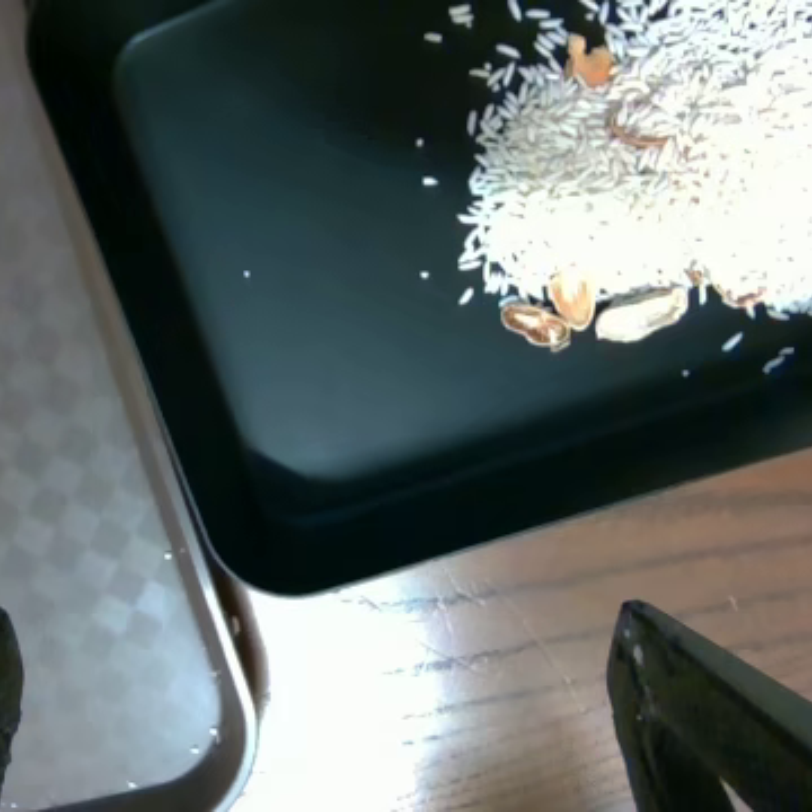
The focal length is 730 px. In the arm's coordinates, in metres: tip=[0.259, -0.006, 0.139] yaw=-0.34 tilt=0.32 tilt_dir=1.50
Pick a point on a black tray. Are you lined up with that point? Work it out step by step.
Black tray: pixel (389, 438)
Where the gripper would land: (342, 455)
Error right in the image ≈ 0.015 m
Error up in the image ≈ 0.006 m
Image right, in the arm's axes = (cos(yaw), sin(yaw)) = (cos(-0.34), sin(-0.34)) = (0.943, -0.333)
Image up, in the arm's axes = (-sin(yaw), cos(yaw)) = (0.333, 0.943)
Move = error right · image right + error up · image up = 0.015 · (0.943, -0.333) + 0.006 · (0.333, 0.943) = (0.016, 0.001) m
New position = tip + move = (0.259, -0.006) + (0.016, 0.001) = (0.275, -0.005) m
Length of the move = √(0.016² + 0.001²) = 0.016 m
Lined up (within 0.02 m)? 0.016 < 0.02, so yes
